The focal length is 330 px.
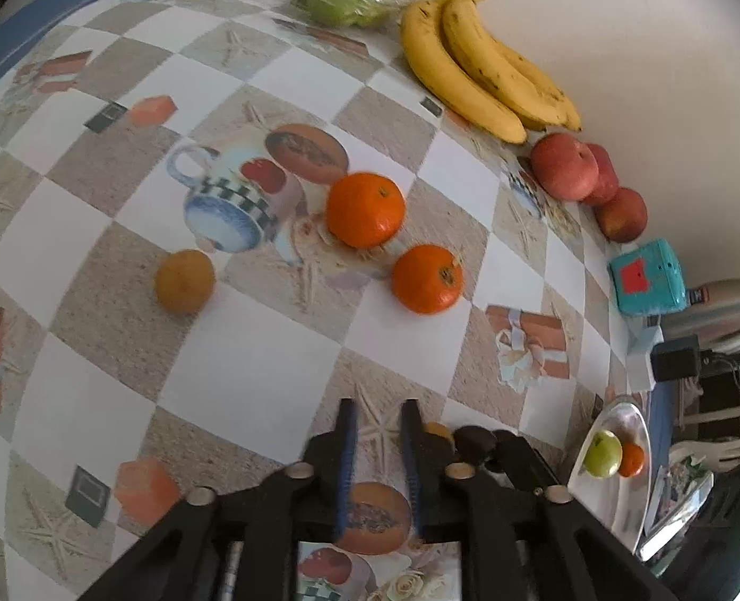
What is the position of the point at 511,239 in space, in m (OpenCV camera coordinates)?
(0.108, -0.048, 0.232)

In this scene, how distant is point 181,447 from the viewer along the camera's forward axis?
0.110 meters

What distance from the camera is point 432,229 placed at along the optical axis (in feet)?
0.652

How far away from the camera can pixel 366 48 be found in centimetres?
23.7

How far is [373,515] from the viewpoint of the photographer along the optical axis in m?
0.136

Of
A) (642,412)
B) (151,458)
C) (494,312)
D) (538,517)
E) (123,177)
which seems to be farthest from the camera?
(642,412)

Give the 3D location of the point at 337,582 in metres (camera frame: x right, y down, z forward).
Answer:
(-0.017, 0.138, 0.115)

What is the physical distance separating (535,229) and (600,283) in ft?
0.419

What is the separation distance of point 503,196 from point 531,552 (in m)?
0.248

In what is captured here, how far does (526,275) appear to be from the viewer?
0.756ft

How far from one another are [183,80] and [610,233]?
0.473 metres

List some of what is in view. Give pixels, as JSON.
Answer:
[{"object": "small brown fruit", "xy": [439, 432]}]

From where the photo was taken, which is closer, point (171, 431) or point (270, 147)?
point (171, 431)

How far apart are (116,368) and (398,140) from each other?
0.700 ft

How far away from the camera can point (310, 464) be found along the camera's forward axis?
0.267 ft

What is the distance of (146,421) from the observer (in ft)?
0.348

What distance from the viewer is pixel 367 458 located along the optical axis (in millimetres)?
143

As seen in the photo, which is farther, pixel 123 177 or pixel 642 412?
pixel 642 412
